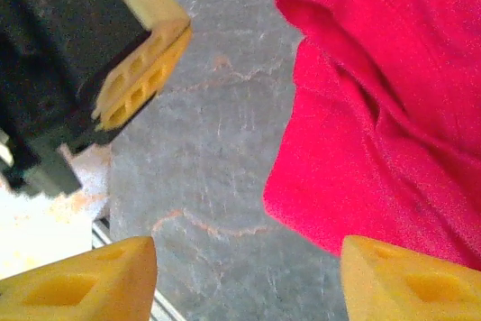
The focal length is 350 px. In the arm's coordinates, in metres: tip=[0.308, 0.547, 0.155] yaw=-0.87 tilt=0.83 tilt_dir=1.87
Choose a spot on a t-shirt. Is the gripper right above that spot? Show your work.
T-shirt: at (405, 87)
Going straight down, the gripper lands at: (420, 159)
Gap right in the image ~ -0.003 m
Gap up in the image ~ 0.039 m
Image right, in the arm's axes = (cos(yaw), sin(yaw)) = (cos(-0.87), sin(-0.87)) = (0.645, -0.764)
Image up, in the arm's axes = (-sin(yaw), cos(yaw)) = (0.764, 0.645)
Move = gap right * image right + gap up * image up = -0.003 * (0.645, -0.764) + 0.039 * (0.764, 0.645) = (0.028, 0.027) m
Target = tip + move = (0.308, 0.547) + (0.028, 0.027) = (0.336, 0.574) m
Length of the move = sqrt(0.028**2 + 0.027**2) = 0.039 m
Lined up (within 0.02 m)? 0.039 >= 0.02, so no
